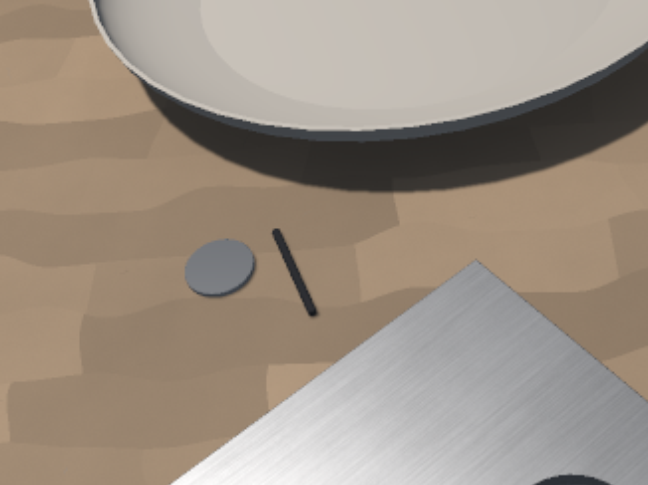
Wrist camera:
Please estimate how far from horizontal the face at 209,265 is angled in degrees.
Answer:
0 deg.
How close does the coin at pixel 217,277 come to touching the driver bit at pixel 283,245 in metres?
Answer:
0.009 m.
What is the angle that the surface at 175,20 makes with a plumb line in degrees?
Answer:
68 deg.
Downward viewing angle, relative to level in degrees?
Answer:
48 deg.
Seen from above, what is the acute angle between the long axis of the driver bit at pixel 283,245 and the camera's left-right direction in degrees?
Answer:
70 deg.
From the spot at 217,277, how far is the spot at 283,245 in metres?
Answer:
0.024 m.
